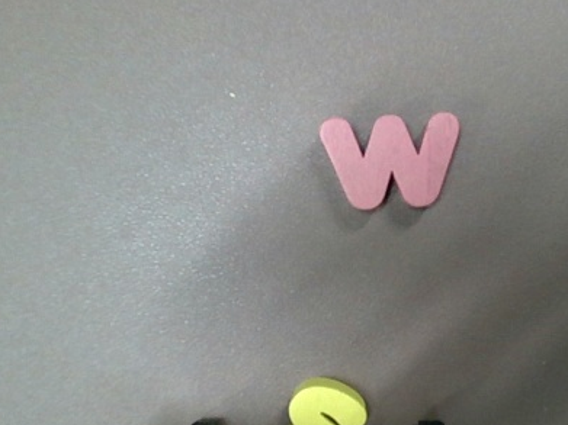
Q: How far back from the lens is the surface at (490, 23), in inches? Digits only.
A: 5.8
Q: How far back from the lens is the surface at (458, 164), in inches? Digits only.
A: 5.8
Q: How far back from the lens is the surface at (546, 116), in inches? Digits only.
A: 5.7
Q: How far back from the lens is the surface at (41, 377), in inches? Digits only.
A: 6.3
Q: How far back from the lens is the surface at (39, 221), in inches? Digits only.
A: 6.3
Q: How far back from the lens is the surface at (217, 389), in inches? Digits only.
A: 6.1
